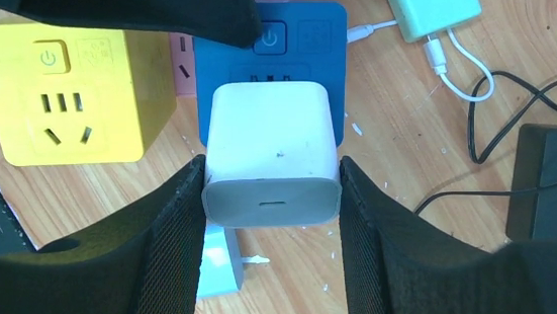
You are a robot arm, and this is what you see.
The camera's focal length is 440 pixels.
### Reading the photo row by row from the top, which of the white charger at pixel x=270, y=170 or the pink block at pixel x=184, y=69 would you reach first?
the pink block

### If a laser dot intended for the white charger at pixel x=270, y=170 fell on the pink block at pixel x=184, y=69, would the dot be off to the left or right of where it should be?
left

### Which of the pink block at pixel x=184, y=69 or the white charger at pixel x=270, y=170 leaves more empty space between itself and the bottom of the image?
the pink block

### In a depth map where nearer surfaces are rendered brighter, which of the white charger at pixel x=270, y=170 or the pink block at pixel x=184, y=69 would appear brighter?
the white charger

### If a text caption were centered exactly between the pink block at pixel x=184, y=69 and the white charger at pixel x=270, y=170, on which side of the caption would the white charger at pixel x=270, y=170 be: right or left?
right

